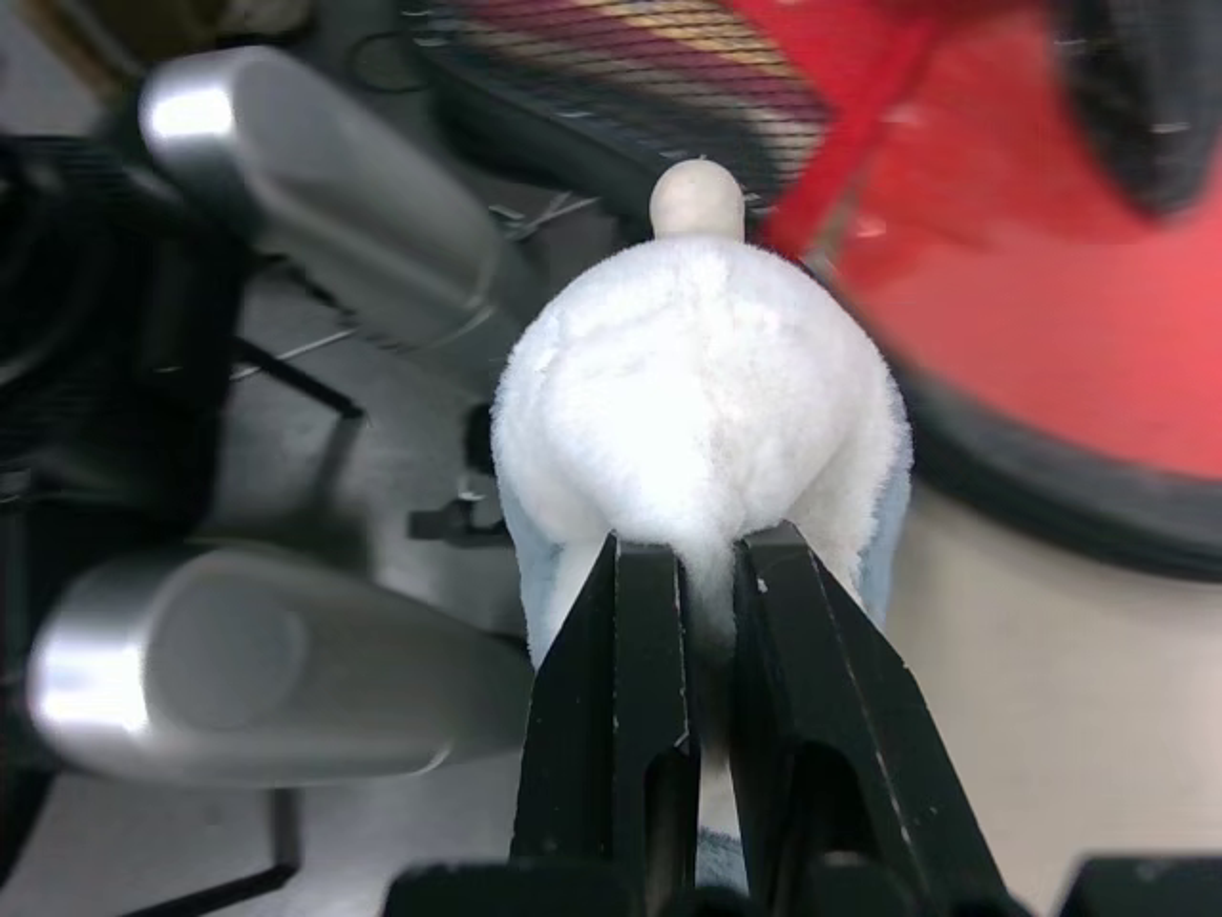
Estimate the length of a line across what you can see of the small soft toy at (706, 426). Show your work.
Real span ~ 5.6 cm
Opposite edges: (497, 466), (896, 390)
Span in pixels = sqrt((896 - 497)**2 + (466 - 390)**2) = 406 px
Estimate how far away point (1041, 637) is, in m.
0.167
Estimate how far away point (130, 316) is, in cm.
27.1
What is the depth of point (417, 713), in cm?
35.3
